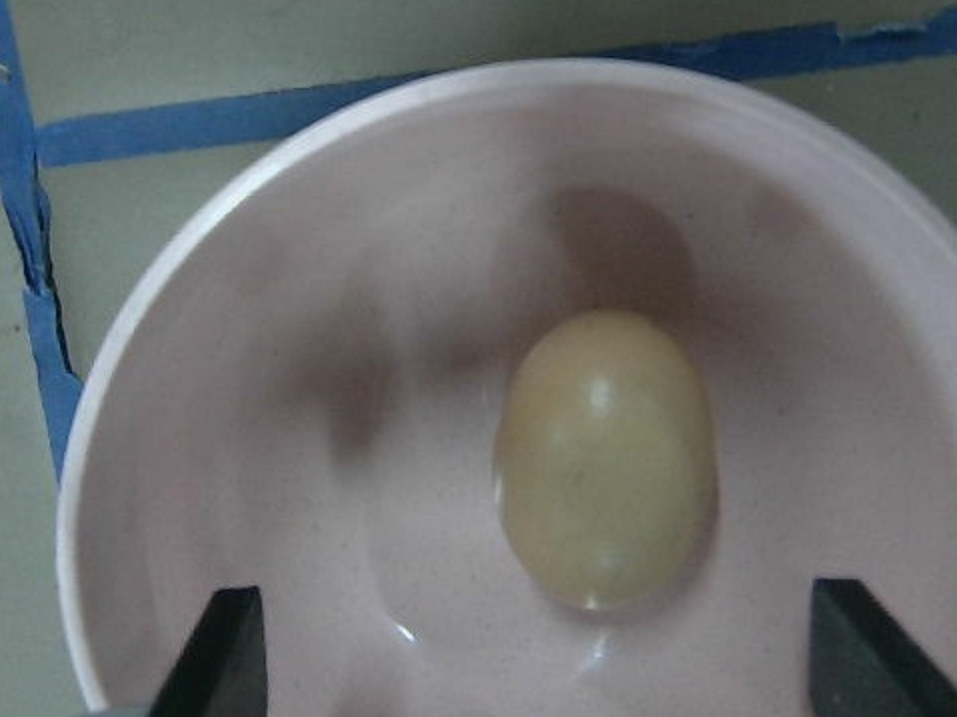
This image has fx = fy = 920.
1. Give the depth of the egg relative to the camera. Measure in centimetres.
~16.8 centimetres.
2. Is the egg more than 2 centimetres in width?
Yes.
